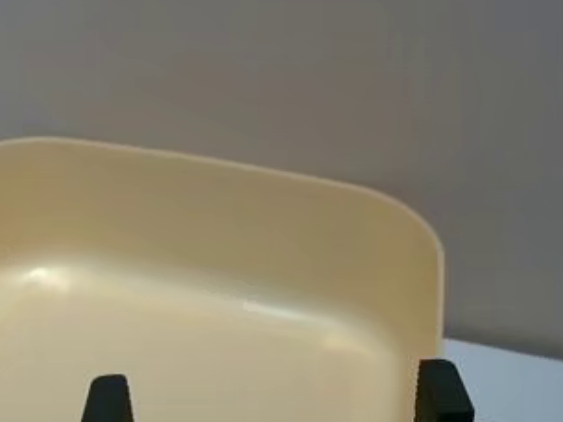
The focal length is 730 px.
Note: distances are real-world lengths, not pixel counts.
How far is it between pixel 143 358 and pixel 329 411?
95 mm

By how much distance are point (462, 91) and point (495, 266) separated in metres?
0.10

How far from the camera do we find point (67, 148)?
0.37m

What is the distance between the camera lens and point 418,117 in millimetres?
324

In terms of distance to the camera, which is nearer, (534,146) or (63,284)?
(534,146)

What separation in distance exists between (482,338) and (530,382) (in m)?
0.04

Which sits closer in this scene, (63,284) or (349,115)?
(349,115)

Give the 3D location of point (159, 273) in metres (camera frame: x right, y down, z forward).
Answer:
(-0.066, 0.034, 0.391)

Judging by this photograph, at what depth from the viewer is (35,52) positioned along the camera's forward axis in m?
0.35

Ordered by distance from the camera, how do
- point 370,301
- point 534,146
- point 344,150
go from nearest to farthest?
point 534,146, point 344,150, point 370,301

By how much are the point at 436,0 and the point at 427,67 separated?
0.093ft

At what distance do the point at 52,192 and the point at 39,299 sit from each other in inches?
2.29

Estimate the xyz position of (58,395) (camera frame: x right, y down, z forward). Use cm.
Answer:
(-10.5, 8.7, 33.6)

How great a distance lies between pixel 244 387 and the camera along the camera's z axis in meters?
0.35

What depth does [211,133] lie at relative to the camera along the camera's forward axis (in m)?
0.35

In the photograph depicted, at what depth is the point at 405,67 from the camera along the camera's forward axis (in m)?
0.31

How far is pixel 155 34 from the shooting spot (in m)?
0.33

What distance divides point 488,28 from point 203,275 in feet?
0.62

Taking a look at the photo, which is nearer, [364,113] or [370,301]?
[364,113]

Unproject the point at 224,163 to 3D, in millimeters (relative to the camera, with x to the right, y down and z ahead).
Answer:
(-28, -23, 359)

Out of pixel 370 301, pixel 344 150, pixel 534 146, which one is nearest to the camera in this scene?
pixel 534 146

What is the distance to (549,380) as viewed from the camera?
36.4cm

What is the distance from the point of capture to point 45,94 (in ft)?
1.19
